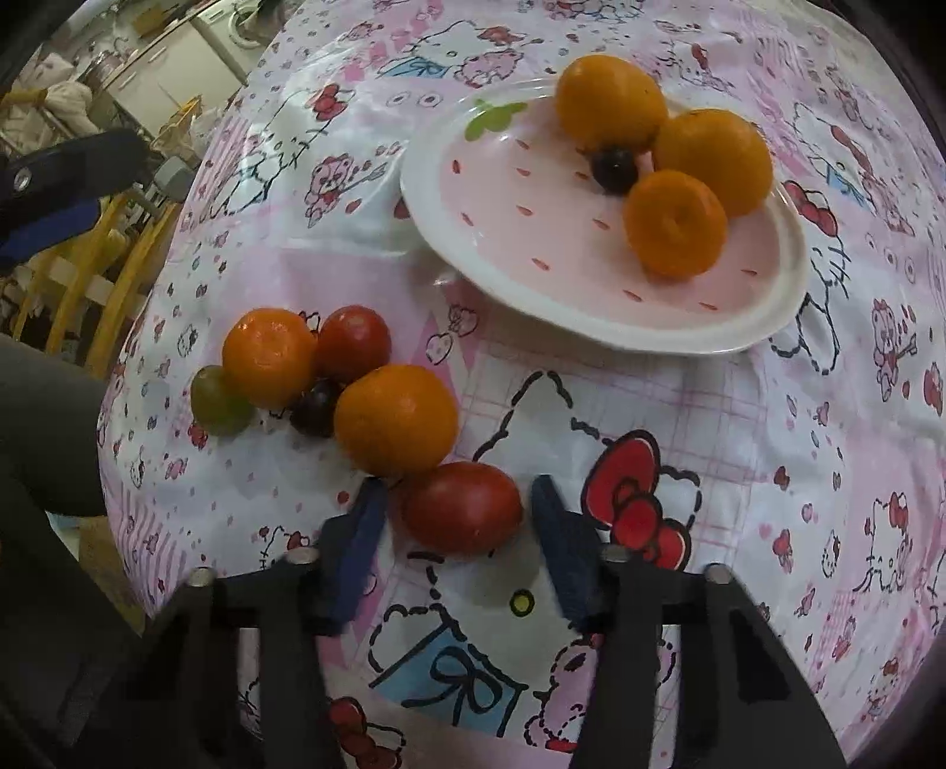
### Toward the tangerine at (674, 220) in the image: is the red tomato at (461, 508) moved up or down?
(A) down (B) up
B

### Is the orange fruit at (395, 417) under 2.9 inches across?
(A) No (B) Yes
B

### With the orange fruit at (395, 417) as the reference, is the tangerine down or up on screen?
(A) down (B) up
B

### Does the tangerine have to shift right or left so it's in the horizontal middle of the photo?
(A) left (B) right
A

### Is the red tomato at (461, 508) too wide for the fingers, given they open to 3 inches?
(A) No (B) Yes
A

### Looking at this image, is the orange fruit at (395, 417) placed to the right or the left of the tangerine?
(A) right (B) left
B

